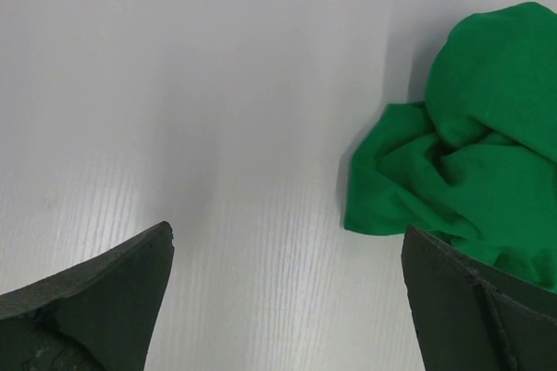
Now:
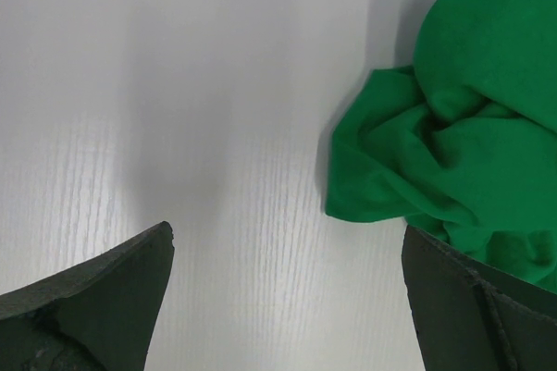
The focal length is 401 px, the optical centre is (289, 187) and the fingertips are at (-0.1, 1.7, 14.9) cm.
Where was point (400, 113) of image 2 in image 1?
[412, 140]
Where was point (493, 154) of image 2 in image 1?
[495, 177]
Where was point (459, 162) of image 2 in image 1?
[465, 182]
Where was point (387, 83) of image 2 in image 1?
[401, 115]
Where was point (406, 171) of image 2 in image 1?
[418, 190]
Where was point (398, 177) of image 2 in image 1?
[410, 194]
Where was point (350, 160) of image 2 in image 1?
[367, 180]
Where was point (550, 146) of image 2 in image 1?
[545, 172]
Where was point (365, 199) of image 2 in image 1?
[380, 214]
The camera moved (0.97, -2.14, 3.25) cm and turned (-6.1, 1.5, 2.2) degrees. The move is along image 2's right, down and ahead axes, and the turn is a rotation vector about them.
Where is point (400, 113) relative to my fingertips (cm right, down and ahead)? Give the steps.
Match in image 1: (412, 140)
Lens distortion: small
With the camera's turn undone = (412, 140) rotated by (6.1, -1.5, -2.2) degrees = (400, 92)
Disparity in y = 92 - 113 = -21 px
Pixels from centre = 92 - 187 = -95 px
Depth = (focal length * move down - pixels from centre * move ahead) / disparity = (401 * (-2.14) - (-95) * 3.25) / (-21) = (-858.14 - (-308.75)) / (-21) = -549.39 / (-21) = 26.2 cm
Right of the camera = (x - centre x) * depth / focal length = (400 - 289) * 26.2 / 401 = 7.3 cm
Down from the camera = (y - centre y) * depth / focal length = (113 - 187) * 26.2 / 401 = -4.8 cm
Offset = (right, down, depth) - fingertips = (7.3, -4.8, 26.2) - (-0.1, 1.7, 14.9) = (7.4, -6.5, 11.3) cm
If I closed now, would that point be between the fingertips? no
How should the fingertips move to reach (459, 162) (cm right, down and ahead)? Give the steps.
Match in image 1: (465, 182)
Lens distortion: small
With the camera's turn undone = (465, 182) rotated by (6.1, -1.5, -2.2) degrees = (453, 133)
Disparity in y = 133 - 162 = -29 px
Pixels from centre = 133 - 187 = -54 px
Depth = (focal length * move down - pixels from centre * move ahead) / disparity = (401 * (-2.14) - (-54) * 3.25) / (-29) = (-858.14 - (-175.5)) / (-29) = -682.64 / (-29) = 23.5 cm
Right of the camera = (x - centre x) * depth / focal length = (459 - 289) * 23.5 / 401 = 10.0 cm
Down from the camera = (y - centre y) * depth / focal length = (162 - 187) * 23.5 / 401 = -1.5 cm
Offset = (right, down, depth) - fingertips = (10.0, -1.5, 23.5) - (-0.1, 1.7, 14.9) = (10.1, -3.2, 8.6) cm
If I closed now, would that point be between the fingertips? no
